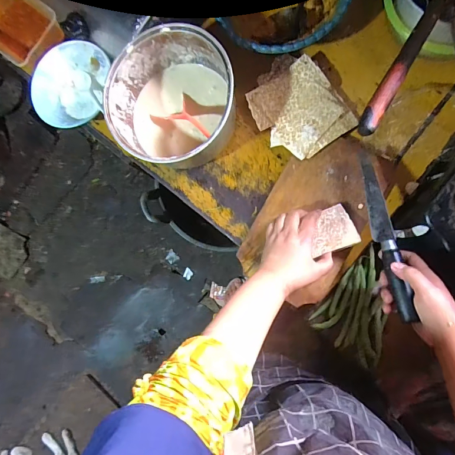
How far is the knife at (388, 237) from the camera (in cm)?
46.8
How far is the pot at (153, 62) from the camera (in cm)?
54.2
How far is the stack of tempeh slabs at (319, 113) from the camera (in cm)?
54.7
